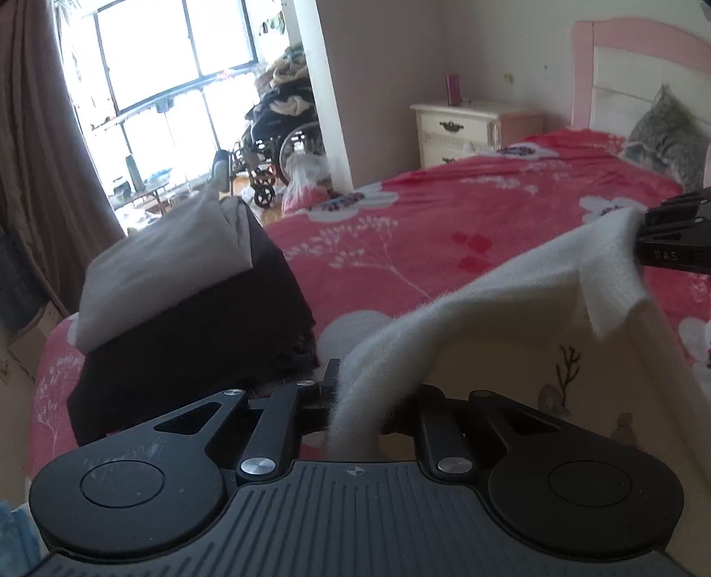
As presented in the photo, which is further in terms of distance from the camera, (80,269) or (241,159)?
(241,159)

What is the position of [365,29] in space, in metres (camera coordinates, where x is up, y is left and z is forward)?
(1.325, -0.041, 1.286)

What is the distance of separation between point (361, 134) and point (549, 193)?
120.1 cm

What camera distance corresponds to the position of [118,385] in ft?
0.690

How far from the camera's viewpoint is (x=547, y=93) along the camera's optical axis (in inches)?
47.20

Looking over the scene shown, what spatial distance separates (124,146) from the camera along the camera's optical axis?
2180 millimetres

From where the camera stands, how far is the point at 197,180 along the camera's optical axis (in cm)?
257.7

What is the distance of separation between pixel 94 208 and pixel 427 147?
1.621m

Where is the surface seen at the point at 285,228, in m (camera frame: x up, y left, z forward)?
(0.128, 0.142, 0.642)

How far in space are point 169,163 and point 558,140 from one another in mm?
2930

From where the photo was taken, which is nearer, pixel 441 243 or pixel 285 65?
pixel 441 243

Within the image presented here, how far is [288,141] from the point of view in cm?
184.7

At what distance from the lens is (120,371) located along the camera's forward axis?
0.704 ft

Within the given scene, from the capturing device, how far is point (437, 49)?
147.9 cm

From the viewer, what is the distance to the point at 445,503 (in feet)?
0.163

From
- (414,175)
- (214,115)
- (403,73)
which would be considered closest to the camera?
(414,175)

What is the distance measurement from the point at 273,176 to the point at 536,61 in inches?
67.87

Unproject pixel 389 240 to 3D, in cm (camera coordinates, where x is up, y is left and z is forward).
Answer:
(8.8, -5.2, 55.2)

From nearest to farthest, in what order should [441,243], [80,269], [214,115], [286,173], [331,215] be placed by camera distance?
[441,243]
[331,215]
[80,269]
[286,173]
[214,115]

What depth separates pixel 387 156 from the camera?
1692mm

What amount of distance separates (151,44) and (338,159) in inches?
89.05

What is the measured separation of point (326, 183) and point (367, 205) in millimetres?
1323

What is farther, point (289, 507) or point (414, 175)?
point (414, 175)
